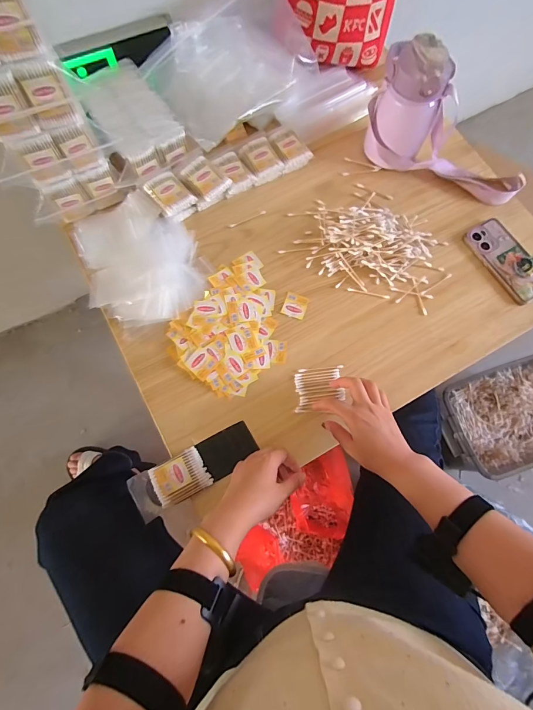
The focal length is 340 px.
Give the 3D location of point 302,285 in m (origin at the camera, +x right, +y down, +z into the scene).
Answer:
(0.062, -0.119, 0.590)

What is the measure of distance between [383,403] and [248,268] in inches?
12.40

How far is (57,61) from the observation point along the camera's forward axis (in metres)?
0.451

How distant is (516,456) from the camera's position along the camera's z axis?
0.833 m

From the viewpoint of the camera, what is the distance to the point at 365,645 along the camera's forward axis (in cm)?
24.3

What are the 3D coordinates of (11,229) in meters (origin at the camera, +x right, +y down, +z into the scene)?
(-0.859, -0.420, 1.188)

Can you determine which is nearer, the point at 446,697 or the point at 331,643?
the point at 446,697

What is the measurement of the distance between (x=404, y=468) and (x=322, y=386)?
0.171 meters

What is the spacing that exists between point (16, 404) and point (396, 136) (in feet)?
3.742

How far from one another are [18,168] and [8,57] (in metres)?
0.134

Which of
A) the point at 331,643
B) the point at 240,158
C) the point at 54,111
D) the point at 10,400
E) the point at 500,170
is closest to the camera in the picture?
the point at 331,643

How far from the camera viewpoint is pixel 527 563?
11.85 inches

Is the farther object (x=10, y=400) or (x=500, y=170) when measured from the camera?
(x=500, y=170)

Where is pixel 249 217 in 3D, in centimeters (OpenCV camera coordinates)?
(-3.0, -24.7, 62.8)

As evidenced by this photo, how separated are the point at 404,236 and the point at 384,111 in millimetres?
216

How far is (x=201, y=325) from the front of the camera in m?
0.554

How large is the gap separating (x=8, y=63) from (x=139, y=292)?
0.297 metres

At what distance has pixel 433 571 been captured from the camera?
1.249ft

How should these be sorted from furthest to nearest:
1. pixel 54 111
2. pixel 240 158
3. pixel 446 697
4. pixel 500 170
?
pixel 500 170 > pixel 240 158 > pixel 54 111 > pixel 446 697

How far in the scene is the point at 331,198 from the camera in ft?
2.093

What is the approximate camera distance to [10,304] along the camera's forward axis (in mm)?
1141

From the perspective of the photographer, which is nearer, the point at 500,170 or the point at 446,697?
the point at 446,697

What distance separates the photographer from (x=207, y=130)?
61.4 centimetres
